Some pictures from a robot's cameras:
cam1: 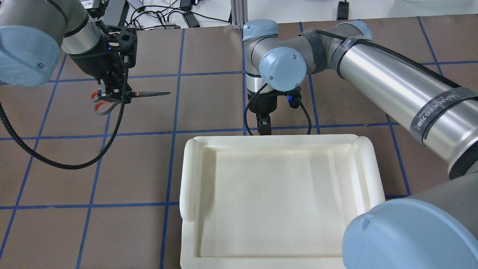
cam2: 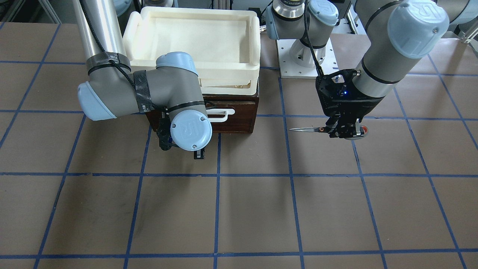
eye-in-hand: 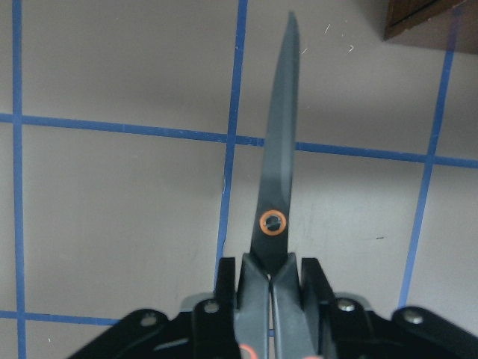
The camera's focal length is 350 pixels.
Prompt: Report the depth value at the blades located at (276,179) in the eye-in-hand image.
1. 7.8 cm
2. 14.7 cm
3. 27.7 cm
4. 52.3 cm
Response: 2

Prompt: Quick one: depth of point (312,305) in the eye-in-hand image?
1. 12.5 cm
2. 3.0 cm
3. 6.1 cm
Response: 1

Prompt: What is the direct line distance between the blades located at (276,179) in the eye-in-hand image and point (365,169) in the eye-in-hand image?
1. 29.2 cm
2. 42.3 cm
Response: 1

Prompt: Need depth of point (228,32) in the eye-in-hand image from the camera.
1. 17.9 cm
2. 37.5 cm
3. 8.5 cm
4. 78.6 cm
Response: 2

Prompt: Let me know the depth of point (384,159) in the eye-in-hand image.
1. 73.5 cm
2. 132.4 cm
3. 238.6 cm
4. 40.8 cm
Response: 4

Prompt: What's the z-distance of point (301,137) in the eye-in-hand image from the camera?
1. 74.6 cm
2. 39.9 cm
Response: 2

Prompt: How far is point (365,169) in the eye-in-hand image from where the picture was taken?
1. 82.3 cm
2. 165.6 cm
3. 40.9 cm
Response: 3

